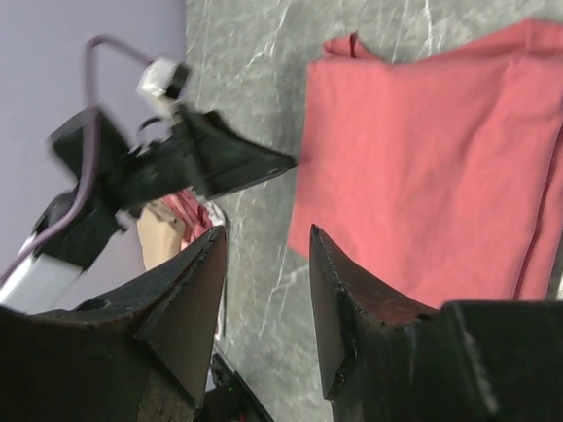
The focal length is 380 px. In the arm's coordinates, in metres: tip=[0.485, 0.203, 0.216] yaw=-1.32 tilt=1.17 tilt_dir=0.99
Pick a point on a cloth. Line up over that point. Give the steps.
Cloth: pixel (439, 158)
Going straight down, the gripper lands at: (515, 195)
Error right in the image ≈ -0.054 m
Error up in the image ≈ 0.021 m
Image right, in the arm's axes = (cos(yaw), sin(yaw)) = (cos(-1.32), sin(-1.32)) = (0.248, -0.969)
Image up, in the arm's axes = (-sin(yaw), cos(yaw)) = (0.969, 0.248)
Move = error right * image right + error up * image up = -0.054 * (0.248, -0.969) + 0.021 * (0.969, 0.248) = (0.007, 0.058) m
Target = tip + move = (0.485, 0.203) + (0.007, 0.058) = (0.492, 0.261) m
Distance to move = sqrt(0.007^2 + 0.058^2) = 0.058 m
Lined up before the move (within 0.02 m)? 0.058 >= 0.02, so no
